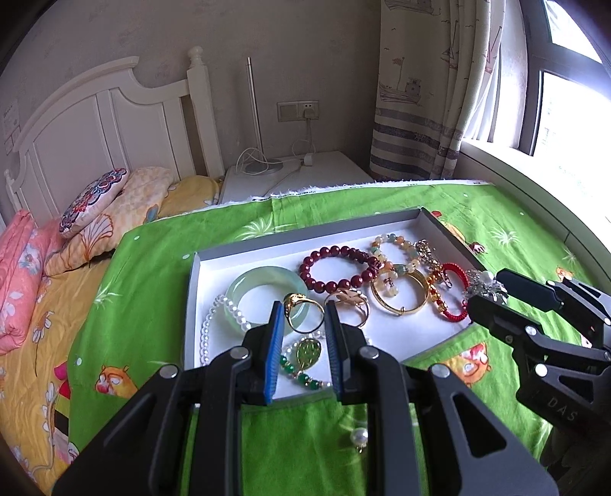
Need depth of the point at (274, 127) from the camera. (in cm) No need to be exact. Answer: 90
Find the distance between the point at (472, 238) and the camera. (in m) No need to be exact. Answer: 0.28
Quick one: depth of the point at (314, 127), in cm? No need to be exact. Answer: 93
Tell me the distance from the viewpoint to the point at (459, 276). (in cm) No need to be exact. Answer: 20
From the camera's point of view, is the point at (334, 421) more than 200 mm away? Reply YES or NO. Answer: NO
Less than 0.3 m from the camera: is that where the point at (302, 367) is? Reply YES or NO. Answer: YES
